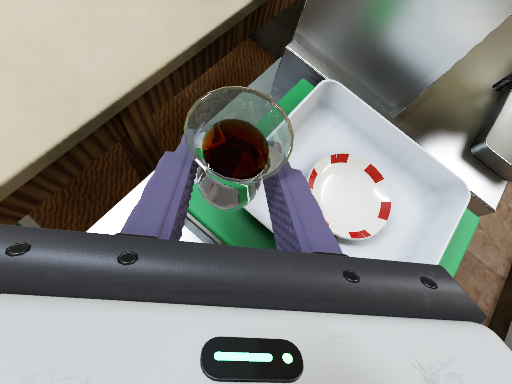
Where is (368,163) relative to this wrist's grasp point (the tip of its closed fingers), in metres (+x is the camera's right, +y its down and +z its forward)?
(0.152, -0.005, 0.135)

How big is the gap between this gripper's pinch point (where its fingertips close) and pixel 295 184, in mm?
74

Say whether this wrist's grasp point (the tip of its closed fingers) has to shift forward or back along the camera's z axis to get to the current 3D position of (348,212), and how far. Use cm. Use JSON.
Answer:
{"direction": "forward", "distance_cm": 12.2}

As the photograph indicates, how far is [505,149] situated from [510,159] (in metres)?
0.018

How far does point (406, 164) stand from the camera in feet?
1.167

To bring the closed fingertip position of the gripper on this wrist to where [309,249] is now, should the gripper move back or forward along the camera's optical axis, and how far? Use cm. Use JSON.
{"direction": "back", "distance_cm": 10.2}

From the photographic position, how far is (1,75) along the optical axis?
17.79 inches

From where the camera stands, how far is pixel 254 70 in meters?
1.368

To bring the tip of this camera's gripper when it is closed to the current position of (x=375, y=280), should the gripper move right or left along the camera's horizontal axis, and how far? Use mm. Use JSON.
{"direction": "right", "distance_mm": 50}

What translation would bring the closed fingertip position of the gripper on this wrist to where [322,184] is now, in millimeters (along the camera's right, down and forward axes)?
(95, 21, 126)

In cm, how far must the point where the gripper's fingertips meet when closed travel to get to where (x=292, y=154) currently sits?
15.0

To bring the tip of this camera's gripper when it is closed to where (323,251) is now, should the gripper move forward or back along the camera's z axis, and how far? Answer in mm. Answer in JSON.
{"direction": "back", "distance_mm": 103}

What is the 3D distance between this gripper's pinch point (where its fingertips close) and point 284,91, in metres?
0.378

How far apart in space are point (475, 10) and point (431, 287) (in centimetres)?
35.4

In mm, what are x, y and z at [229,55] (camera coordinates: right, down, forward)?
(-128, -657, 1369)

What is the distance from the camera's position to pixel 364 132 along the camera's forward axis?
1.185 ft

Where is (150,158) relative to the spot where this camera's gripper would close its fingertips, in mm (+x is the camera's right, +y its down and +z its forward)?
(-260, -58, 541)

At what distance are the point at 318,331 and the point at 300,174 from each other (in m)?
0.108

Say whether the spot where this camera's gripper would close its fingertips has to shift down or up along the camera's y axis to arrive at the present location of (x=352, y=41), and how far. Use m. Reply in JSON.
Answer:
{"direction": "up", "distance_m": 0.185}

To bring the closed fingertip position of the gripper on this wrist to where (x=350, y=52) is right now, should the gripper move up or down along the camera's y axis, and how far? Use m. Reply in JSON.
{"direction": "up", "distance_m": 0.176}
